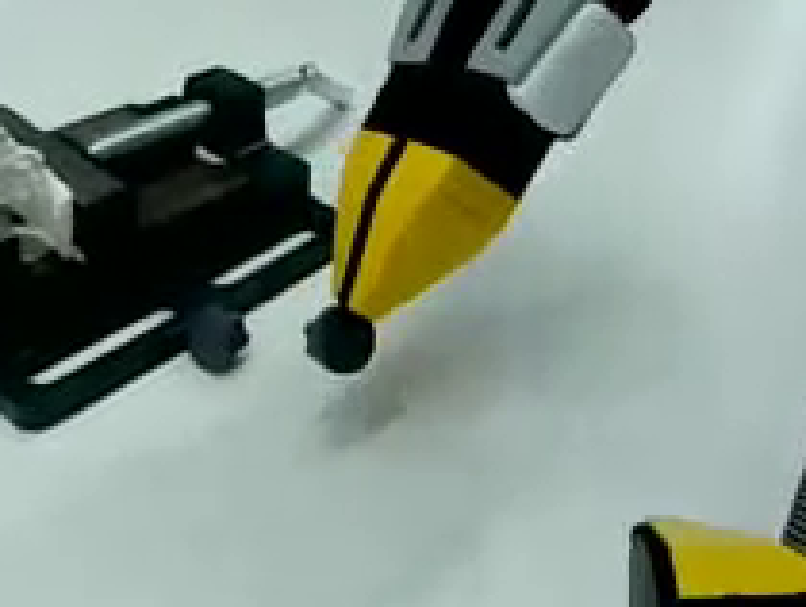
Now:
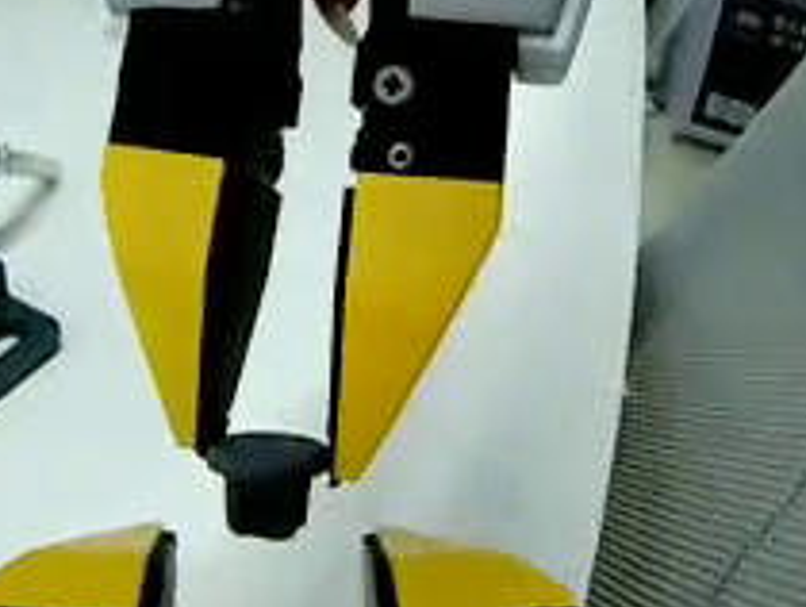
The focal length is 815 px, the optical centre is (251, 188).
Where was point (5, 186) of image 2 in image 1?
[307, 102]
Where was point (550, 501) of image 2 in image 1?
[770, 433]
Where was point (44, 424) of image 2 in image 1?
hidden
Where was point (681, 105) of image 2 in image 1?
out of view
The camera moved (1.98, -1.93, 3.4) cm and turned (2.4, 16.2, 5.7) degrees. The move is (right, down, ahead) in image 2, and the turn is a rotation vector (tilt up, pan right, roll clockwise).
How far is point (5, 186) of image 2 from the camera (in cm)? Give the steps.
Same point in image 1: (307, 102)
Lens distortion: small
Without the rotation = (307, 102) rotated by (-2.4, -16.2, -5.7) degrees = (67, 141)
Disparity in x = 67 - 5 = 62 px
Pixels from centre = 67 - 251 = -184 px
Depth = (focal length * move right - pixels from centre * move ahead) / disparity = (815 * 1.98 - (-184) * 3.4) / 62 = (1613.7 - (-625.6)) / 62 = 2239.3 / 62 = 36.1 cm
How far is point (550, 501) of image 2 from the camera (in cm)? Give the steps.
Same point in image 1: (770, 433)
Lens distortion: too large to triangulate
Depth by eye: about 22.8 cm
